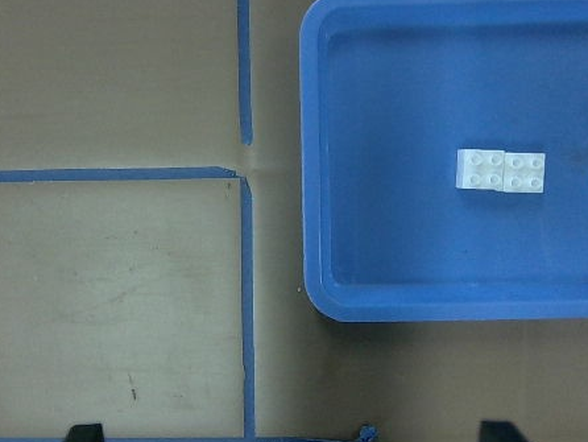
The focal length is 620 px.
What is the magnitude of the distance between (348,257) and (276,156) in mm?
102

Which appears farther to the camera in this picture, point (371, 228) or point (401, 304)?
point (371, 228)

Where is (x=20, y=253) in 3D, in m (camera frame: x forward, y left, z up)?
(0.502, 0.228, -0.028)

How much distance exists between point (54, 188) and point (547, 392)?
43.7 cm

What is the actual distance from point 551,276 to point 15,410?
0.459 m

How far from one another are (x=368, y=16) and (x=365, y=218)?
0.521 ft

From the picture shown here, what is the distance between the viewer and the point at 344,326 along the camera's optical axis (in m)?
0.513

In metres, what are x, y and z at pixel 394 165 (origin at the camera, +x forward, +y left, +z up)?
(0.510, -0.082, 0.045)

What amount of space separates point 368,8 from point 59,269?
0.323m

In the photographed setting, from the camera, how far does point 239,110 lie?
0.496 metres

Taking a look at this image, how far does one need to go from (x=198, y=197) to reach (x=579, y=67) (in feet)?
1.060

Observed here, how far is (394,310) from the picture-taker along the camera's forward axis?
465 millimetres

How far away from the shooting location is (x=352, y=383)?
0.517 meters

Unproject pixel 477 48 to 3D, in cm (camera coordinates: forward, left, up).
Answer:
(49.9, -14.6, 13.8)

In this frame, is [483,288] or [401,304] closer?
[401,304]

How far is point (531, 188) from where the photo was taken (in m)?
0.497

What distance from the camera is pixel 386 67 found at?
501 millimetres

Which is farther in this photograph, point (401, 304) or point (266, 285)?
point (266, 285)

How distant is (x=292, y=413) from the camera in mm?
519

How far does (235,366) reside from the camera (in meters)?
0.515

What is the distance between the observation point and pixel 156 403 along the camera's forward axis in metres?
0.516
